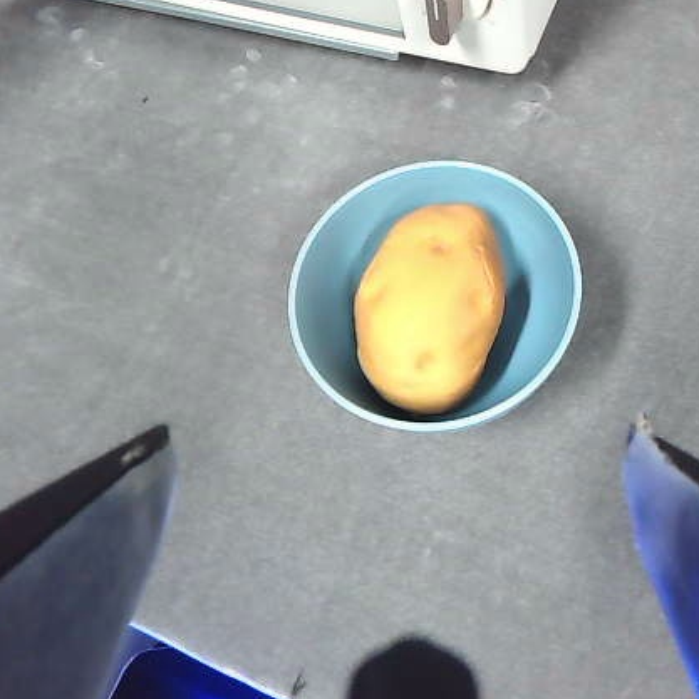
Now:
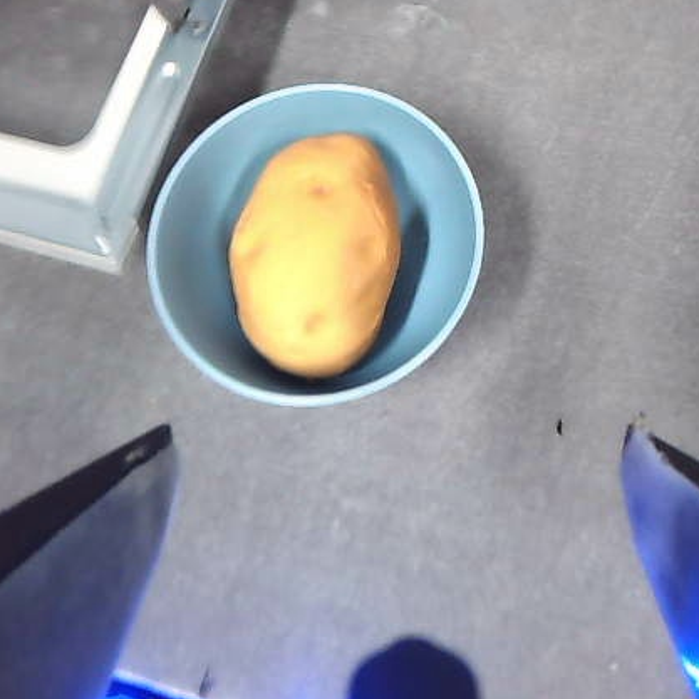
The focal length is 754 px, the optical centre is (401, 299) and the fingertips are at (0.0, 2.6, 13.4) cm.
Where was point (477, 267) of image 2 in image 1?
[571, 327]
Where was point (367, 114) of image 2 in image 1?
[483, 188]
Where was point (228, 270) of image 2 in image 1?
[352, 313]
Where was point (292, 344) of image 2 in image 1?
[403, 378]
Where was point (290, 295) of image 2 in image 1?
[406, 336]
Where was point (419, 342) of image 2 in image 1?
[513, 388]
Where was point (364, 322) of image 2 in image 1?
[468, 366]
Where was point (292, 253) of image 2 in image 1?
[410, 300]
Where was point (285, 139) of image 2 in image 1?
[411, 206]
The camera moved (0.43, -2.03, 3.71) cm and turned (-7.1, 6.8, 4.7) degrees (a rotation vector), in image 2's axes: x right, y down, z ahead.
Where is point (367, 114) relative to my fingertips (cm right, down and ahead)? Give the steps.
Same point in image 1: (483, 188)
Lens distortion: small
Corrected for the turn = (483, 188) rotated by (7.1, -6.8, -4.7) degrees = (381, 88)
Parallax in y = 88 - 114 = -26 px
Pixels from centre = 88 - 299 = -211 px
Depth = (focal length × move down - pixels from centre × move ahead) / parallax = (754 × (-2.03) - (-211) × 3.71) / (-26) = (-1530.62 - (-782.81)) / (-26) = -747.81 / (-26) = 28.8 cm
Right of the camera = (x - centre x) × depth / focal length = (367 - 401) × 28.8 / 754 = -1.3 cm
Down from the camera = (y - centre y) × depth / focal length = (114 - 299) × 28.8 / 754 = -7.1 cm
From the fingertips = (right, down, depth) - fingertips = (-1.3, -7.1, 28.8) - (0.0, 2.6, 13.4) = (-1.3, -9.7, 15.4) cm
Between the fingers? no
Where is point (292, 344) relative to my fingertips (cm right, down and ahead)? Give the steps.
Same point in image 1: (403, 378)
Lens distortion: small
Corrected for the turn = (403, 378) rotated by (7.1, -6.8, -4.7) degrees = (316, 288)
Parallax in y = 288 - 344 = -56 px
Pixels from centre = 288 - 299 = -11 px
Depth = (focal length × move down - pixels from centre × move ahead) / parallax = (754 × (-2.03) - (-11) × 3.71) / (-56) = (-1530.62 - (-40.81)) / (-56) = -1489.81 / (-56) = 26.6 cm
Right of the camera = (x - centre x) × depth / focal length = (292 - 401) × 26.6 / 754 = -3.8 cm
Down from the camera = (y - centre y) × depth / focal length = (344 - 299) × 26.6 / 754 = 1.6 cm
From the fingertips = (right, down, depth) - fingertips = (-3.8, 1.6, 26.6) - (0.0, 2.6, 13.4) = (-3.8, -1.0, 13.2) cm
Between the fingers? no
